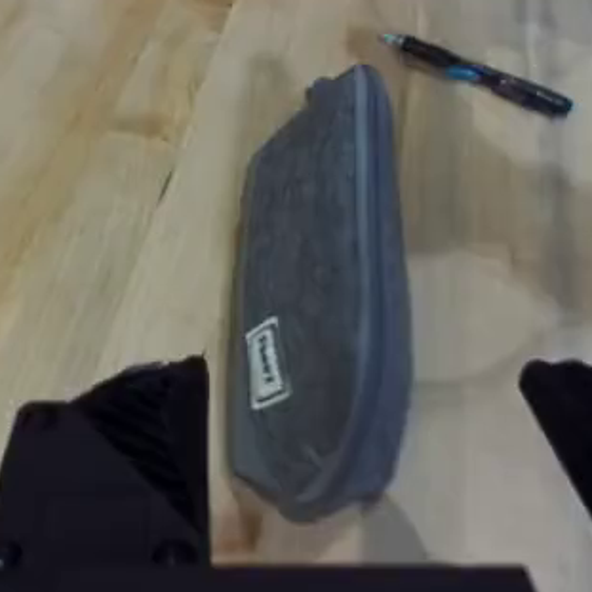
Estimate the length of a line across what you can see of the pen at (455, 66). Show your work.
Real size ≈ 14.2 cm
Endpoints: (381, 37), (569, 111)
Size in the image = √((569 - 381)² + (111 - 37)²) = 202 px
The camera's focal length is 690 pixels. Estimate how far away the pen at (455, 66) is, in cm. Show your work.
Distance = focal length · real size / size in the image = 690 · 14.2 / 202 = 48.5 cm
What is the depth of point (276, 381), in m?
0.284
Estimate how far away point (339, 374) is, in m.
0.262
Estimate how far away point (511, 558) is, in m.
0.311
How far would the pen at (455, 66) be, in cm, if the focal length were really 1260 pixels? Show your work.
Distance = focal length · real size / size in the image = 1260 · 14.2 / 202 = 88.6 cm
